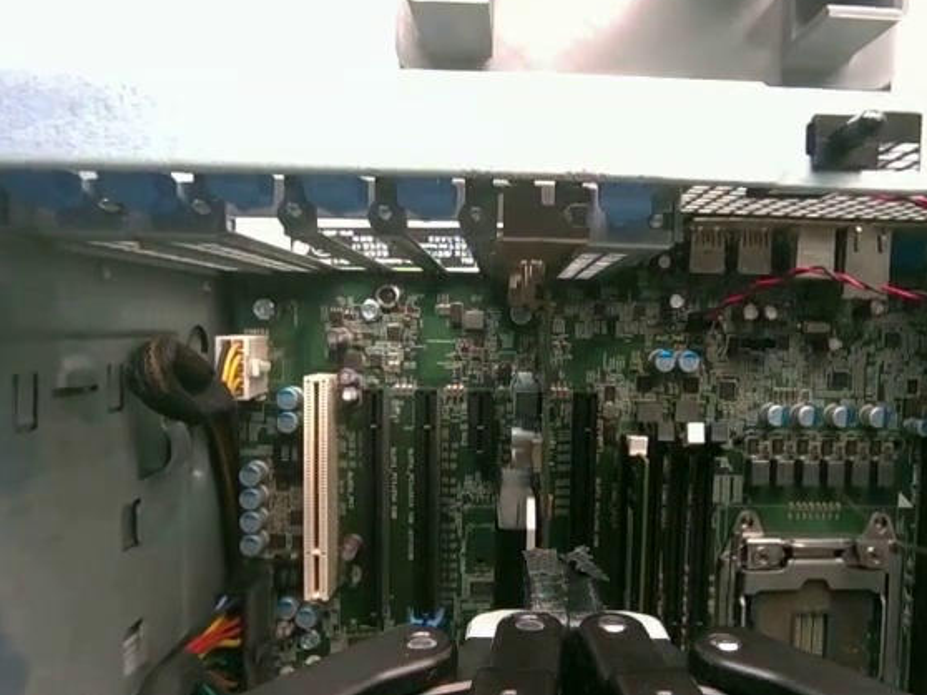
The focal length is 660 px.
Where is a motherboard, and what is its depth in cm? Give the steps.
Position in the image: (693, 444)
Opposite edges: (243, 457), (919, 470)
Apparent span = √((919 - 243)² + (470 - 457)²) = 676 px
Physical span ≈ 27.3 cm
Distance = focal length · physical span / apparent span = 660 · 27.3 / 676 = 26.7 cm
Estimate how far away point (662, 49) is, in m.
0.27
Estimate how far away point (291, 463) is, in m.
0.26
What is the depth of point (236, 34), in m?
0.27
